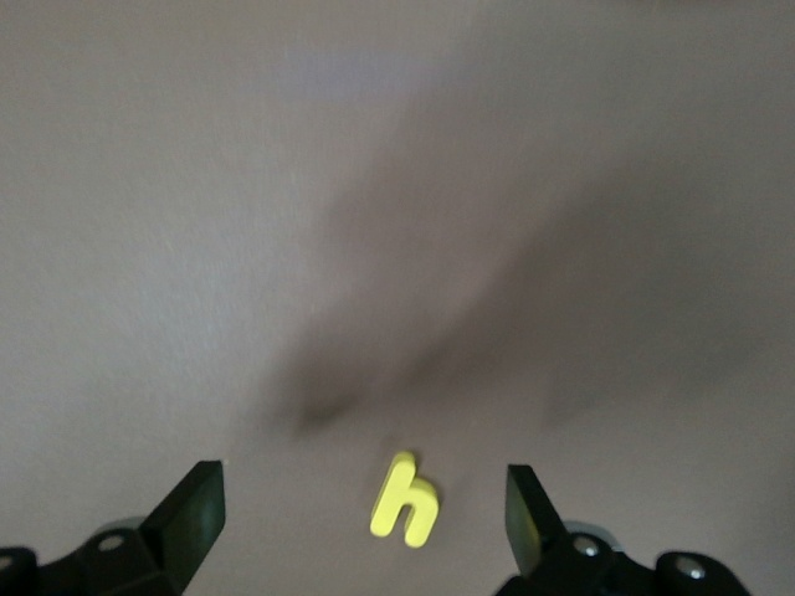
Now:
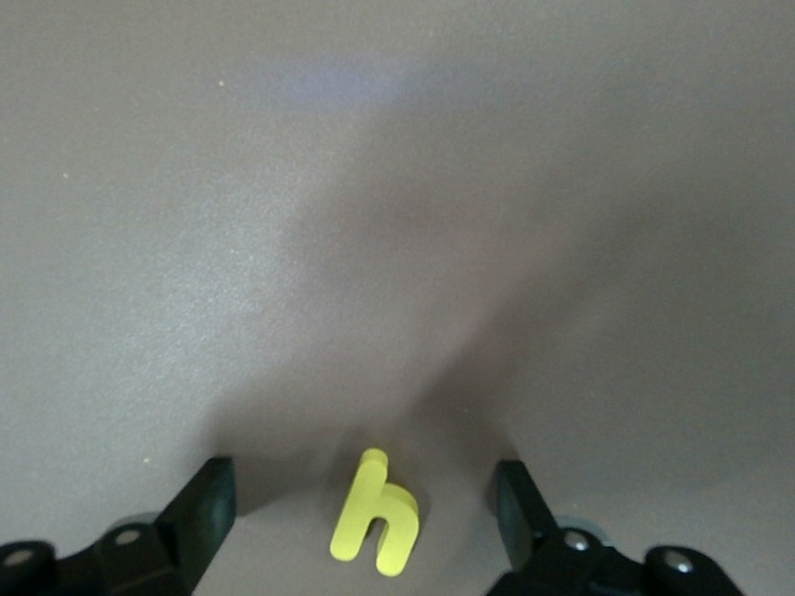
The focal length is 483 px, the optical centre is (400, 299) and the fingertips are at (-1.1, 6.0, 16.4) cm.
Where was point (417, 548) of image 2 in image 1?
[436, 526]
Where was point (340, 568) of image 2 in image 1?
[378, 541]
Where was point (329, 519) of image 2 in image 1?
[368, 505]
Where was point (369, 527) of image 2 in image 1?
[400, 511]
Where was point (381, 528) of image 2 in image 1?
[408, 512]
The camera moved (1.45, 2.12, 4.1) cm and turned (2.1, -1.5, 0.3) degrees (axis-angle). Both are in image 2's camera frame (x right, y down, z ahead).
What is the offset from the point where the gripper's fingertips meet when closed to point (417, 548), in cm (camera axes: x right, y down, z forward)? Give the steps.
Same point in image 1: (436, 526)
Lens distortion: small
Corrected for the turn = (436, 526) rotated by (-2.1, 1.5, -0.3) degrees = (451, 548)
Shift in x = 451 - 417 = 34 px
Pixels from centre = 451 - 400 = 51 px
Depth = (focal length · move right - pixels from centre · move ahead) / shift = (483 · 1.45 - 51 · 4.1) / 34 = (700.35 - 209.1) / 34 = 491.25 / 34 = 14.4 cm
Right of the camera = (x - centre x) · depth / focal length = (417 - 400) · 14.4 / 483 = 0.5 cm
Down from the camera = (y - centre y) · depth / focal length = (548 - 299) · 14.4 / 483 = 7.4 cm
From the fingertips = (right, down, depth) - fingertips = (0.5, 7.4, 14.4) - (-1.1, 6.0, 16.4) = (1.6, 1.4, -2.0) cm
If I closed now, would that point be between the fingertips? maybe
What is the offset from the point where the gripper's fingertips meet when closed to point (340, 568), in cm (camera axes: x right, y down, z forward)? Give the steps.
Same point in image 1: (378, 541)
Lens distortion: small
Corrected for the turn = (378, 541) rotated by (-2.1, 1.5, -0.3) degrees = (392, 563)
Shift in x = 392 - 340 = 52 px
Pixels from centre = 392 - 400 = -8 px
Depth = (focal length · move right - pixels from centre · move ahead) / shift = (483 · 1.45 - (-8) · 4.1) / 52 = (700.35 - (-32.8)) / 52 = 733.15 / 52 = 14.1 cm
Right of the camera = (x - centre x) · depth / focal length = (340 - 400) · 14.1 / 483 = -1.8 cm
Down from the camera = (y - centre y) · depth / focal length = (568 - 299) · 14.1 / 483 = 7.9 cm
From the fingertips = (right, down, depth) - fingertips = (-1.8, 7.9, 14.1) - (-1.1, 6.0, 16.4) = (-0.7, 1.9, -2.3) cm
If I closed now, would that point be between the fingertips? maybe
